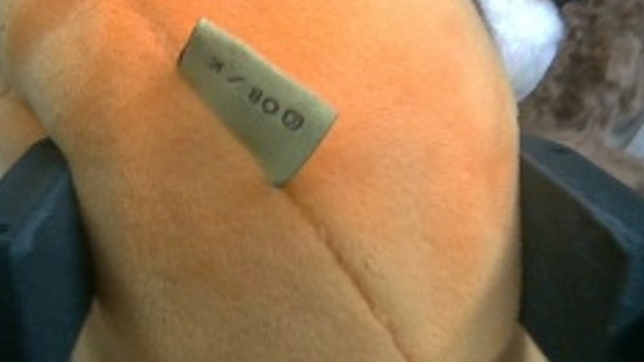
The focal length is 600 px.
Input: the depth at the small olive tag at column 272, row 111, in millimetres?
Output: 77
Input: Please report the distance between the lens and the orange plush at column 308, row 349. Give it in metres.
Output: 0.081
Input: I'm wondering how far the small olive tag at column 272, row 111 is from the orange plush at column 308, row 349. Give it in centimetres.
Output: 3.3
